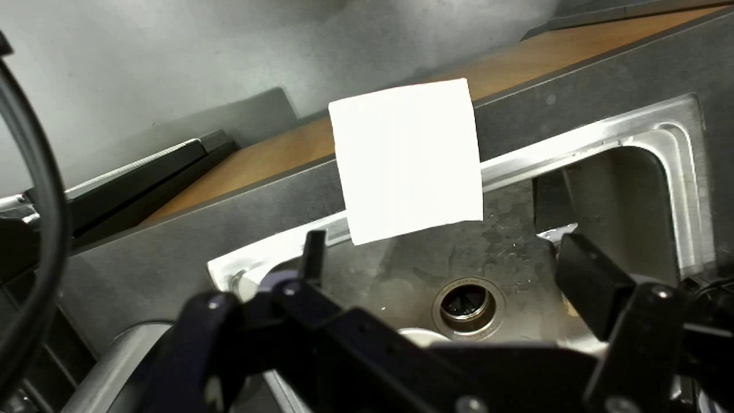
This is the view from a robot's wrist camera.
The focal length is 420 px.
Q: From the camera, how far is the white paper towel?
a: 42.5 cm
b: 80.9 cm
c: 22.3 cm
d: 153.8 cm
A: a
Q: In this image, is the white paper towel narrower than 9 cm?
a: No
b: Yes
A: a
